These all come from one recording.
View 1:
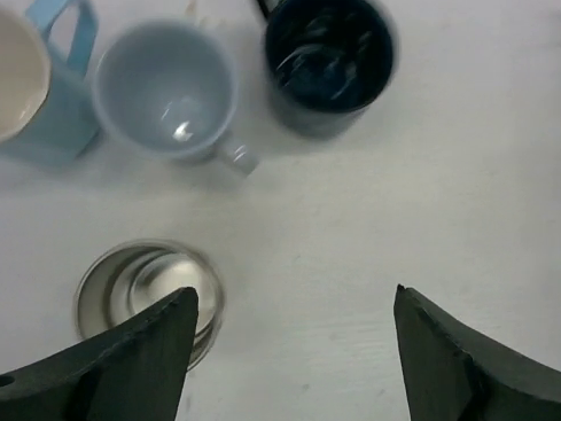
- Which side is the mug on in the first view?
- left
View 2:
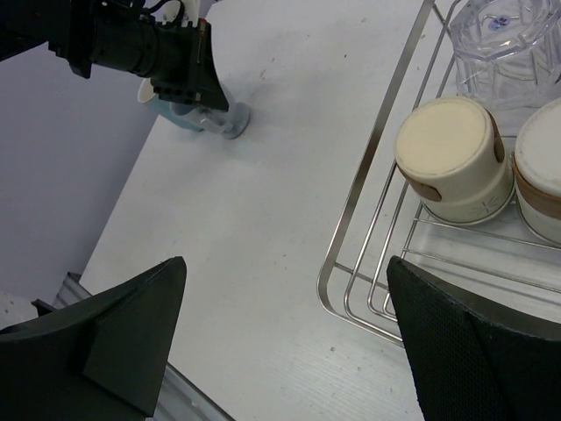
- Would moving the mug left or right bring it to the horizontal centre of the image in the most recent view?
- left
